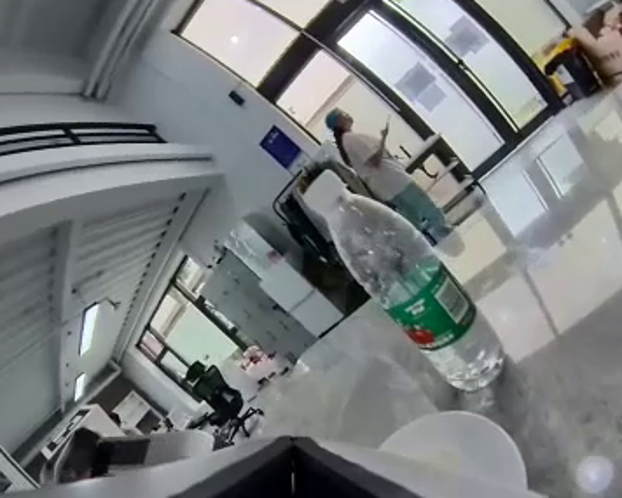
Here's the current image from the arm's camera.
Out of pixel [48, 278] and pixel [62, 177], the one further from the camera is pixel [48, 278].
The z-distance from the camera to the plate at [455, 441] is 0.18 meters.
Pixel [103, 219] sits 2.51 meters from the camera.
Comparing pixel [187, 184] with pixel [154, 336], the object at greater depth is pixel [154, 336].
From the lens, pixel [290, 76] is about 3.36 meters away.
